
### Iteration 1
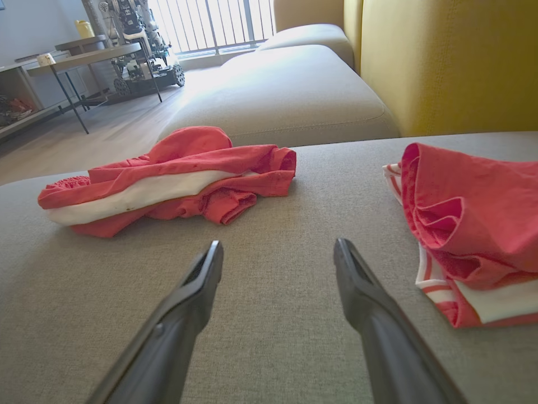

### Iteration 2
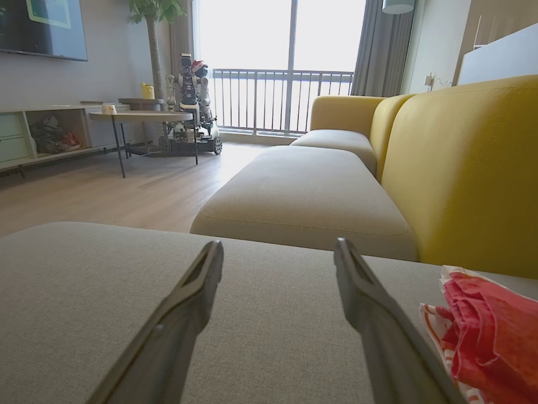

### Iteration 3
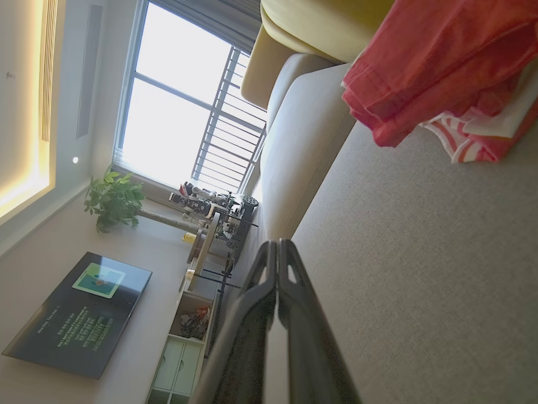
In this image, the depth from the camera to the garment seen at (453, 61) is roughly 153 mm.
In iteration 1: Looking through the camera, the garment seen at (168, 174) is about 258 mm away.
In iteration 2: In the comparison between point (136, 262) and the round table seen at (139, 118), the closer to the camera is point (136, 262).
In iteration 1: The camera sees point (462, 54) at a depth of 431 mm.
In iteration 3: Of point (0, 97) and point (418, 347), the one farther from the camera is point (0, 97).
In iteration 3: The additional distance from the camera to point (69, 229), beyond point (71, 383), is 1109 mm.
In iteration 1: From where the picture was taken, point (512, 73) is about 418 mm away.
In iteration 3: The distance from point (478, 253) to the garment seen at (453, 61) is 112 mm.
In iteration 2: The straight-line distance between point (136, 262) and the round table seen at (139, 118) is 1828 mm.
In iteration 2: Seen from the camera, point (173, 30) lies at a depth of 3349 mm.
